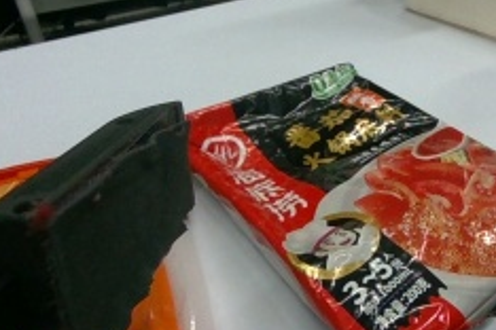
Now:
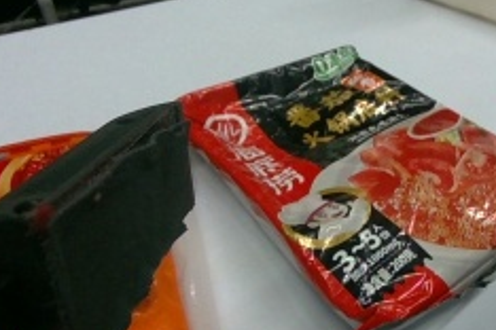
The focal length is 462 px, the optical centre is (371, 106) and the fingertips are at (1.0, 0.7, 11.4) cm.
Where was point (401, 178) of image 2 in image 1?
[409, 202]
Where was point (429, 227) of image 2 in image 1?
[441, 254]
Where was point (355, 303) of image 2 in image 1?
out of view
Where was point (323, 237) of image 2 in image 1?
[331, 267]
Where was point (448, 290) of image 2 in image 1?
[464, 321]
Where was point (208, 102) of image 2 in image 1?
[205, 123]
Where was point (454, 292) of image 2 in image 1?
[470, 323]
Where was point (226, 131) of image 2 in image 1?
[224, 154]
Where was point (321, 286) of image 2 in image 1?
[331, 320]
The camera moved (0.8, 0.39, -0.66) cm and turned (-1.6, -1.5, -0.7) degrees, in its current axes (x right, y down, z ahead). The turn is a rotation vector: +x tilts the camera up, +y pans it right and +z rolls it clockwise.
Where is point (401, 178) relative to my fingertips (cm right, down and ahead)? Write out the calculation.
Same point in image 1: (409, 202)
Lens distortion: small
Without the rotation = (409, 202) rotated by (1.6, 1.5, 0.7) degrees = (420, 189)
Shift in x = 420 - 401 = 19 px
Pixels from centre = 420 - 371 = 49 px
Depth = (focal length * move right - pixels from centre * move ahead) / shift = (462 * 0.8 - 49 * (-0.66)) / 19 = (369.6 - (-32.34)) / 19 = 401.94 / 19 = 21.2 cm
Right of the camera = (x - centre x) * depth / focal length = (401 - 371) * 21.2 / 462 = 1.4 cm
Down from the camera = (y - centre y) * depth / focal length = (178 - 106) * 21.2 / 462 = 3.3 cm
From the fingertips = (right, down, depth) - fingertips = (1.4, 3.3, 21.2) - (1.0, 0.7, 11.4) = (0.4, 2.6, 9.8) cm
Would closing now pinch that exact spot? no
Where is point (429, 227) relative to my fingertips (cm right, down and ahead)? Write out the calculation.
Same point in image 1: (441, 254)
Lens distortion: small
Without the rotation = (441, 254) rotated by (1.6, 1.5, 0.7) degrees = (451, 241)
Shift in x = 451 - 429 = 22 px
Pixels from centre = 451 - 371 = 80 px
Depth = (focal length * move right - pixels from centre * move ahead) / shift = (462 * 0.8 - 80 * (-0.66)) / 22 = (369.6 - (-52.8)) / 22 = 422.4 / 22 = 19.2 cm
Right of the camera = (x - centre x) * depth / focal length = (429 - 371) * 19.2 / 462 = 2.4 cm
Down from the camera = (y - centre y) * depth / focal length = (227 - 106) * 19.2 / 462 = 5.0 cm
From the fingertips = (right, down, depth) - fingertips = (2.4, 5.0, 19.2) - (1.0, 0.7, 11.4) = (1.4, 4.3, 7.8) cm
Would closing now pinch that exact spot? no
